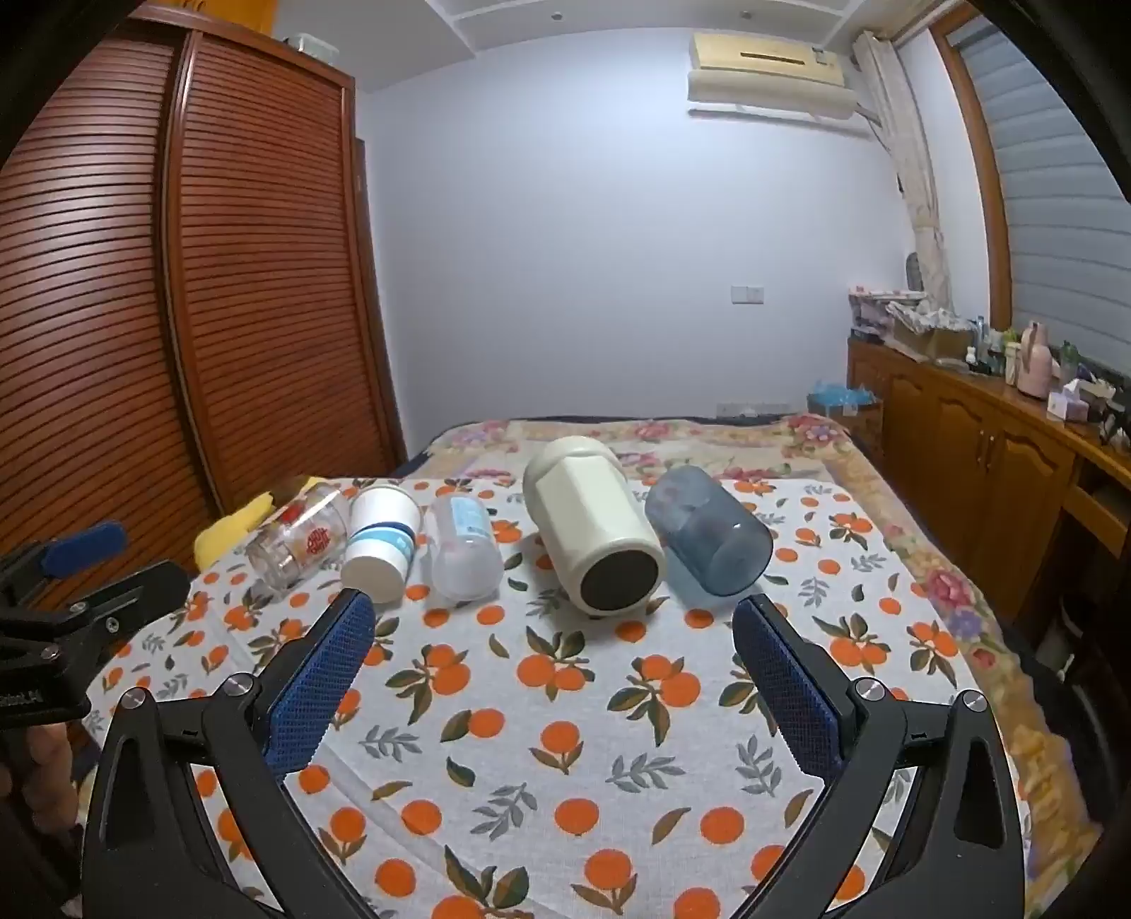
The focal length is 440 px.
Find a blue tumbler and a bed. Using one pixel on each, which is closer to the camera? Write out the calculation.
Blue tumbler: pixel (707, 531), depth ≈ 29.0 cm
Bed: pixel (566, 707), depth ≈ 22.4 cm
Compare the depths: 22.4 < 29.0
Answer: bed
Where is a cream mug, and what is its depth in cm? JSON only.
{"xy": [592, 529], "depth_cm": 27.7}
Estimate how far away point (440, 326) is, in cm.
226.4
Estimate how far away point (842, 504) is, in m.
0.385
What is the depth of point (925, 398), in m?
1.210
